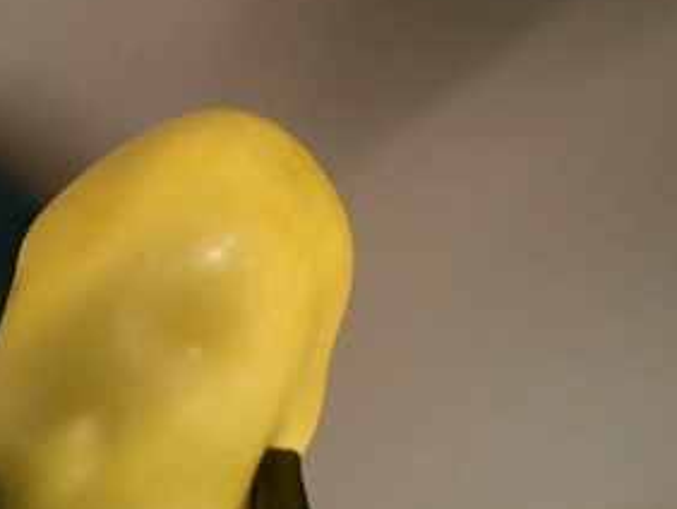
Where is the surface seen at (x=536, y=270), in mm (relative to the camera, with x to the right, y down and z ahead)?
(79, 5, 399)

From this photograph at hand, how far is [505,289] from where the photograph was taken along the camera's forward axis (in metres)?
0.40

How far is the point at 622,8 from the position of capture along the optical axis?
1.128 ft

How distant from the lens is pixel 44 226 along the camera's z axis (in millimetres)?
162

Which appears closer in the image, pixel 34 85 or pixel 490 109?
pixel 34 85

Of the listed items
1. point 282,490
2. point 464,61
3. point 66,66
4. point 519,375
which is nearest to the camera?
point 282,490

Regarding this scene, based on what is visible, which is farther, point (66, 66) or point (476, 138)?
point (476, 138)

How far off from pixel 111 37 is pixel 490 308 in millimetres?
194

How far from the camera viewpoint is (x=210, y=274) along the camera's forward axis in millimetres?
150

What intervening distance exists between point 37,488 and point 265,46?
0.728 ft

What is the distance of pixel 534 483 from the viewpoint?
1.516 ft

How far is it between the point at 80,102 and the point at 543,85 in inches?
6.78

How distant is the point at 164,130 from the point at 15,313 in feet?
0.14

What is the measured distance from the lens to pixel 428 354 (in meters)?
0.41

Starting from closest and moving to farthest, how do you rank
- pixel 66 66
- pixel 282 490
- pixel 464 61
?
1. pixel 282 490
2. pixel 66 66
3. pixel 464 61

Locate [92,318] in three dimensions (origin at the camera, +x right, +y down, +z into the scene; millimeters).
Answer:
(-39, 10, 144)

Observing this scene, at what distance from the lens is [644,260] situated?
1.323ft

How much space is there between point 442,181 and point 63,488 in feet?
0.83

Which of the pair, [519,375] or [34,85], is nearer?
[34,85]

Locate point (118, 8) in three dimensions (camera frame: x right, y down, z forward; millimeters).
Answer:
(-78, -87, 317)

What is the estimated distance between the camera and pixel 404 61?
1.125 ft

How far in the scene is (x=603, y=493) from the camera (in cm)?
47.1

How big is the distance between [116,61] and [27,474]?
215 millimetres
